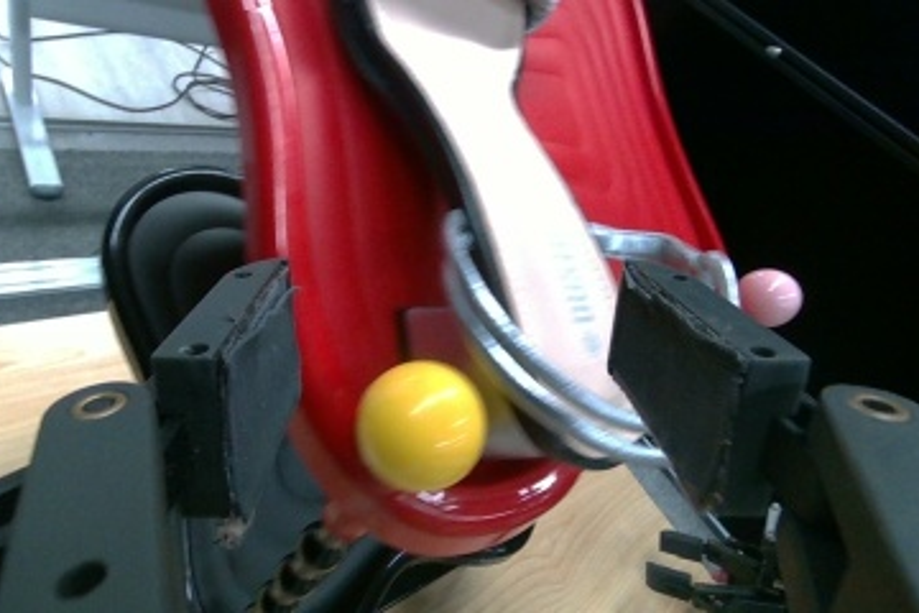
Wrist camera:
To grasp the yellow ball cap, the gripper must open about 30 millimeters.
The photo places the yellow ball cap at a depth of 127 millimeters.
